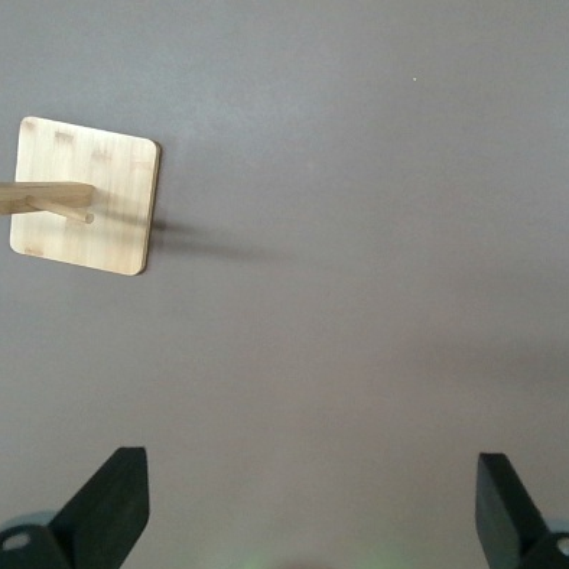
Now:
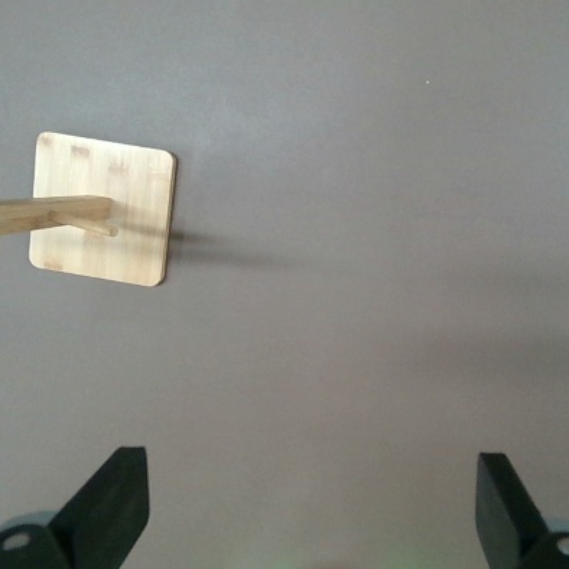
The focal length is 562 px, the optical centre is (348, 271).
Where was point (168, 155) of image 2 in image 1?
[151, 144]
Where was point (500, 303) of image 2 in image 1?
[481, 304]
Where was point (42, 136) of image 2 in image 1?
[26, 120]
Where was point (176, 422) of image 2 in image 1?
[153, 413]
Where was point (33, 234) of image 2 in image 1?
[14, 219]
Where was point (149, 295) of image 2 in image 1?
[129, 284]
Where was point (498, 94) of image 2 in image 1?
[486, 93]
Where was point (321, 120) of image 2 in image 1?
[307, 114]
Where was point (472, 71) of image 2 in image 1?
[460, 69]
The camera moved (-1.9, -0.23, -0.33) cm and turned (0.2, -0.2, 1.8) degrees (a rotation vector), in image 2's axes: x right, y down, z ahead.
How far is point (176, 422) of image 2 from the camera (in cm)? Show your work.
Same point in image 1: (153, 413)
Lens distortion: small
Corrected for the turn = (153, 413) rotated by (-0.2, 0.2, -1.8) degrees = (160, 421)
Parallax in x = 160 - 176 = -16 px
Pixels from centre = 160 - 348 = -188 px
Depth = (focal length * move right - pixels from centre * move ahead) / parallax = (562 * (-1.9) - (-188) * (-0.33)) / (-16) = (-1067.8 - 62.04) / (-16) = -1129.84 / (-16) = 70.6 cm
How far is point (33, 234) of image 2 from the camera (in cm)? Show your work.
Same point in image 1: (14, 219)
Lens distortion: small
Corrected for the turn = (14, 219) rotated by (-0.2, 0.2, -1.8) degrees = (15, 232)
Parallax in x = 15 - 33 = -18 px
Pixels from centre = 15 - 348 = -333 px
Depth = (focal length * move right - pixels from centre * move ahead) / parallax = (562 * (-1.9) - (-333) * (-0.33)) / (-18) = (-1067.8 - 109.89) / (-18) = -1177.69 / (-18) = 65.4 cm
